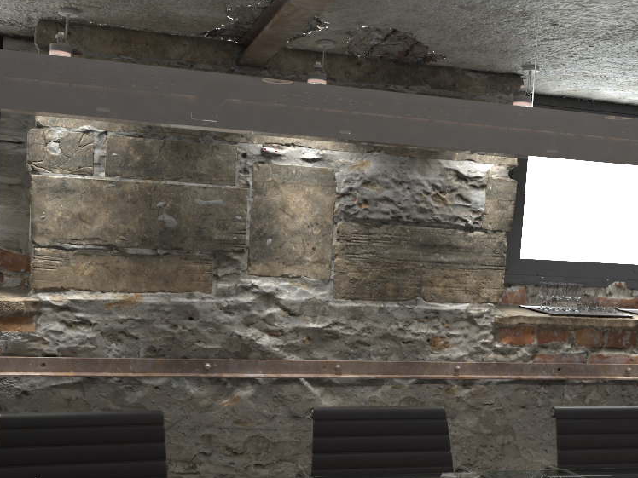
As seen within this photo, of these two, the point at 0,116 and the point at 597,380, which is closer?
the point at 0,116

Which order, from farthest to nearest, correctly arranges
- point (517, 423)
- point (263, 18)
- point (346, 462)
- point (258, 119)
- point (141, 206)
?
point (517, 423)
point (141, 206)
point (263, 18)
point (346, 462)
point (258, 119)

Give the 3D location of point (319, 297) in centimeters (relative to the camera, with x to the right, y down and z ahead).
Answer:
(0, 25, 323)

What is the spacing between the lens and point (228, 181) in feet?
10.2

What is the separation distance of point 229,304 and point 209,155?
2.03 feet

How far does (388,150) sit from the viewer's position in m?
3.29

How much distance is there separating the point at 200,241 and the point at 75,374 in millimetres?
713

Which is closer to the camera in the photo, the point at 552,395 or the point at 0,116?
the point at 0,116

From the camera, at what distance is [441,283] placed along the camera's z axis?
338 centimetres

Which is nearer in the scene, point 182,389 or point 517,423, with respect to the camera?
point 182,389

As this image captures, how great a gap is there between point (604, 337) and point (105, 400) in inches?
90.6

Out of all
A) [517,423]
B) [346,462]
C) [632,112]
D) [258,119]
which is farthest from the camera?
[632,112]

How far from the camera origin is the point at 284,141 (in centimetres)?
316

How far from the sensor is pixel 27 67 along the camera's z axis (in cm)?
146

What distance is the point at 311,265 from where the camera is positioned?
3217 millimetres

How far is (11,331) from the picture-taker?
9.47 ft

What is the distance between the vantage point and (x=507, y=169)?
3453 millimetres

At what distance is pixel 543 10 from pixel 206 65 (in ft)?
4.36

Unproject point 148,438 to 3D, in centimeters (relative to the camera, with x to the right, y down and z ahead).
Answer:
(-51, 60, 225)

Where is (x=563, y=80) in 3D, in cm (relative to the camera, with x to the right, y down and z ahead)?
(111, -72, 349)

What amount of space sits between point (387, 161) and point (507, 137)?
1552 mm

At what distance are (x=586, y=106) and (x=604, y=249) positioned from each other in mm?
760

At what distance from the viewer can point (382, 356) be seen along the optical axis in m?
3.31
